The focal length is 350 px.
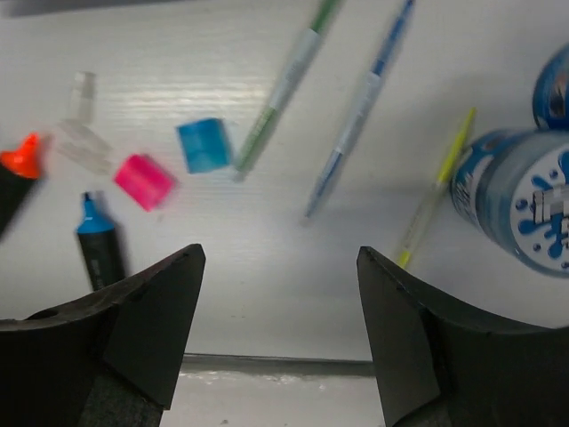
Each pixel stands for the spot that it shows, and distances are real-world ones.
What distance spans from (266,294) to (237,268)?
1.08 inches

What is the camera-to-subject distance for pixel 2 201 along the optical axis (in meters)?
0.238

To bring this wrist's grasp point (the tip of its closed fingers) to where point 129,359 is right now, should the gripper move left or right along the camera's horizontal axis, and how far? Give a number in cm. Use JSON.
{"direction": "left", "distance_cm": 3.4}

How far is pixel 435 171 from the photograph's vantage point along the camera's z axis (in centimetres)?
21.4

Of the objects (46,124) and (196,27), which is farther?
(46,124)

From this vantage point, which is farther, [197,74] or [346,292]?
[346,292]

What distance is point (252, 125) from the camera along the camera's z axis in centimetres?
22.0

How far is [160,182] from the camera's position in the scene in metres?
0.228

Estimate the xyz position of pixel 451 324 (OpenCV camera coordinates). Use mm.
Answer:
(31, 22, 68)

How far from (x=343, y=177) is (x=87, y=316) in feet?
0.563

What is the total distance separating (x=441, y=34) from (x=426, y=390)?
0.192m

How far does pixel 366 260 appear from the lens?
0.431 feet

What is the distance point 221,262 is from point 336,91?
0.138 m

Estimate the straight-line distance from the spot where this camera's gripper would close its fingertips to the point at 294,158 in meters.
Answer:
0.090

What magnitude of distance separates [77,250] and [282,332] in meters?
0.163

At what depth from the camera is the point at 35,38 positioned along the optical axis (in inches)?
8.72

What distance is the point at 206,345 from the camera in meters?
0.265

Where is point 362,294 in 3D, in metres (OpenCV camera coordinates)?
(0.028, 0.034, 0.140)

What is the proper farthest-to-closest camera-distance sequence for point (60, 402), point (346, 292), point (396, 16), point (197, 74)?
point (346, 292), point (197, 74), point (396, 16), point (60, 402)

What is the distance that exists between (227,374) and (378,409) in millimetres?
116

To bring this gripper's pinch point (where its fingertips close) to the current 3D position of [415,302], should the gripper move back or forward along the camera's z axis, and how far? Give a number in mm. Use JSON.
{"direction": "back", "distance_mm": 63}

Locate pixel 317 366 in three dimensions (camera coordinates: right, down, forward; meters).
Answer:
(0.019, 0.116, 0.258)

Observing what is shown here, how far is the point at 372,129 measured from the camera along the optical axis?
21.2cm

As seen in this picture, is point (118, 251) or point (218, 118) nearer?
point (218, 118)

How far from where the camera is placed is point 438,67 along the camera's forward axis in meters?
0.199

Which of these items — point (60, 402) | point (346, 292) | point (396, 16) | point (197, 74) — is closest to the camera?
point (60, 402)

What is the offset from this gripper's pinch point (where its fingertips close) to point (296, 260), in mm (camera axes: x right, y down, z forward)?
(9, 15, 90)
